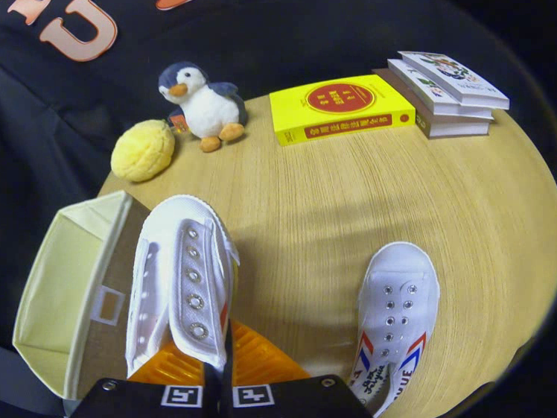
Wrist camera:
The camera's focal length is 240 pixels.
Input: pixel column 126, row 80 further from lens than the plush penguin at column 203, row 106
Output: Yep
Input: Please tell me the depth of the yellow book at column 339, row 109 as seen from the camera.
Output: About 15.4 inches
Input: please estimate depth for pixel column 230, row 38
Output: About 18.8 inches
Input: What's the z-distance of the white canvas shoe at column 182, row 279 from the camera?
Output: About 4.3 inches
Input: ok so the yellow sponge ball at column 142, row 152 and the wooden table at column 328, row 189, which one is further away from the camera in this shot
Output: The yellow sponge ball
